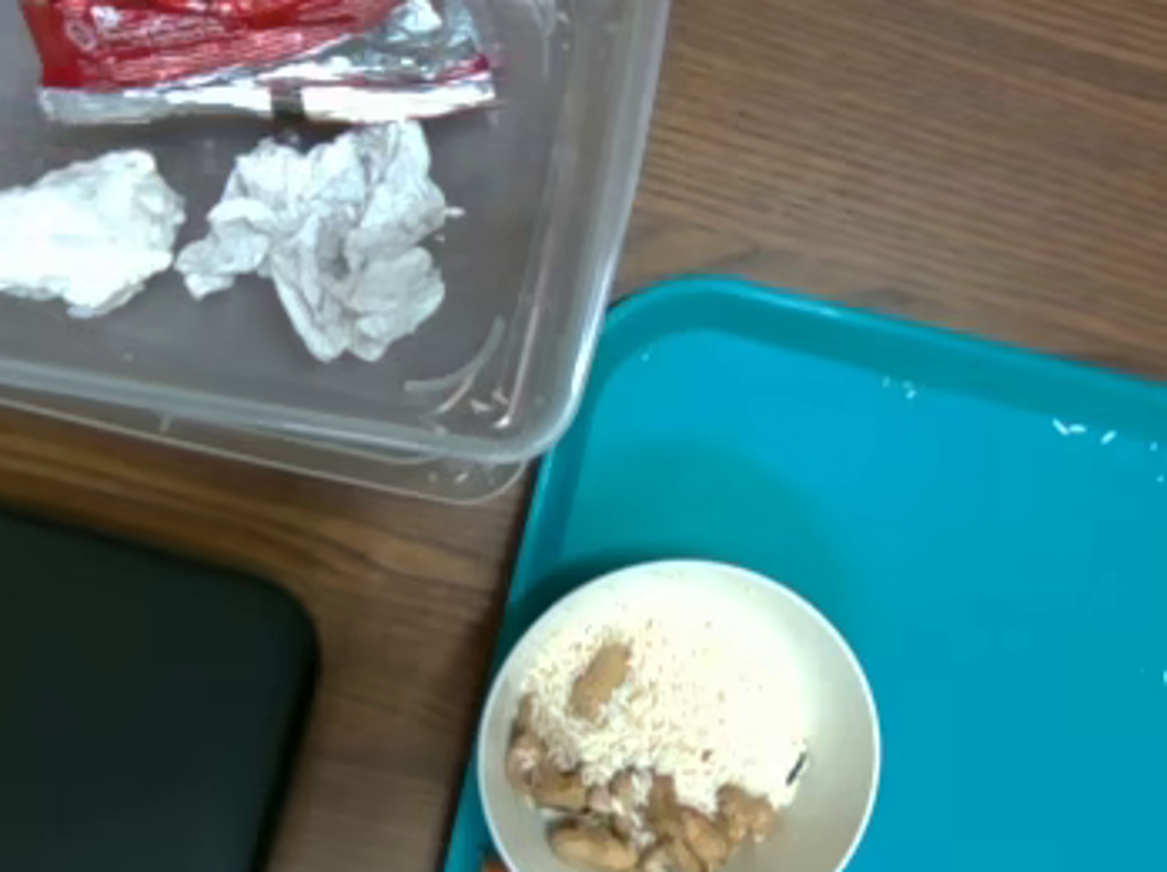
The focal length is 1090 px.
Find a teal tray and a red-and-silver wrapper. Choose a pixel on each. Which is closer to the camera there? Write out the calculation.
Teal tray: at (1071, 536), depth ≈ 36.8 cm
Red-and-silver wrapper: at (342, 55), depth ≈ 30.7 cm
Comparison: 30.7 < 36.8
Closer: red-and-silver wrapper
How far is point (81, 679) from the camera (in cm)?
35.6
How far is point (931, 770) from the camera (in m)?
0.373
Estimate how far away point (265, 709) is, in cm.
36.0
